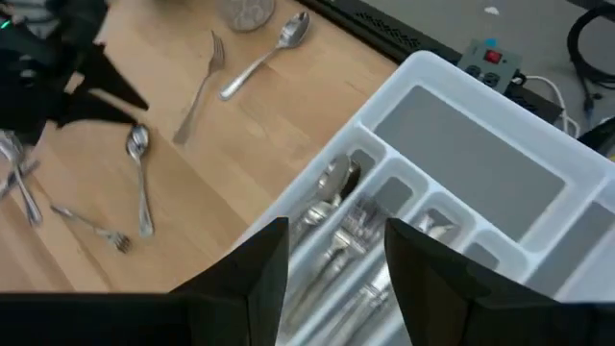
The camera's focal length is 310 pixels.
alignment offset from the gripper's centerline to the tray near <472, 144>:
19.2 cm right, 4.3 cm down
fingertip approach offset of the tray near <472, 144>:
27.8 cm
